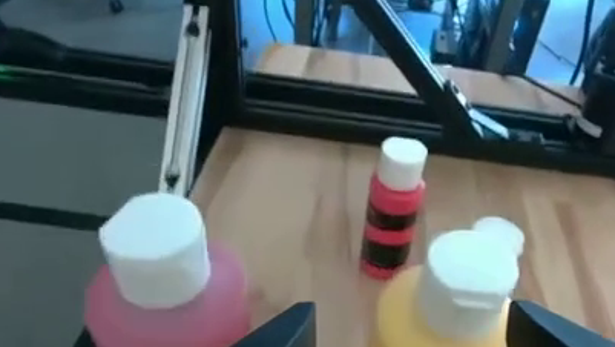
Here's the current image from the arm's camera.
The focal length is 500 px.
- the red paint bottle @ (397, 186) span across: 30 mm.
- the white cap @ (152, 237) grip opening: 26 mm.
